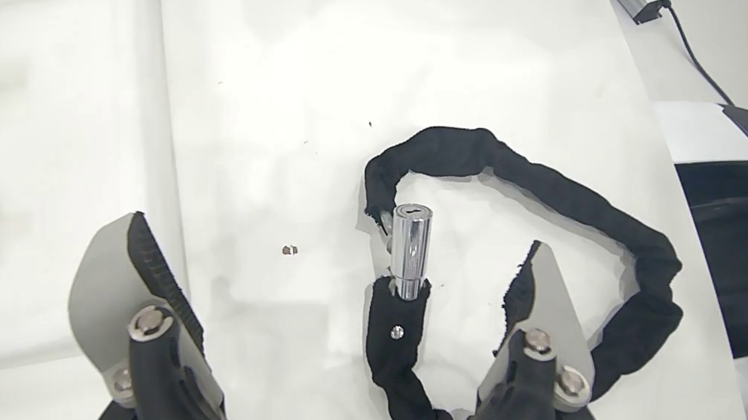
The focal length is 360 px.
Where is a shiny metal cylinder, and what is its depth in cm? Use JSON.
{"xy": [413, 219], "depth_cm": 16.5}
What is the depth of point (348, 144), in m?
0.24
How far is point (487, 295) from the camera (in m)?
0.22
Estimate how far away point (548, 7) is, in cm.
29.2
